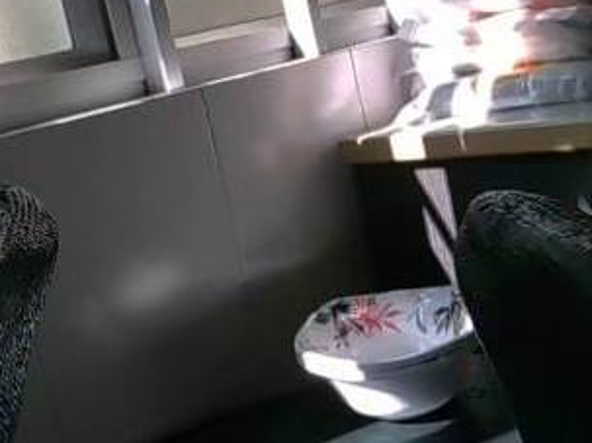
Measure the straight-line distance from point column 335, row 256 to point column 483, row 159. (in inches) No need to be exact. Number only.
7
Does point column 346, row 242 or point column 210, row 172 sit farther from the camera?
point column 346, row 242
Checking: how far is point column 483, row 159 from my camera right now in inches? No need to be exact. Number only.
27
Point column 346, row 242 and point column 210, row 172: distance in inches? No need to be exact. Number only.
7
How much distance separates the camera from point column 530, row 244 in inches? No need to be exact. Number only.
3
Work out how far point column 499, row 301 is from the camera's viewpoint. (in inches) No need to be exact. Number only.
4
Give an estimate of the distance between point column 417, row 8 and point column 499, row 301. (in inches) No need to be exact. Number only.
30
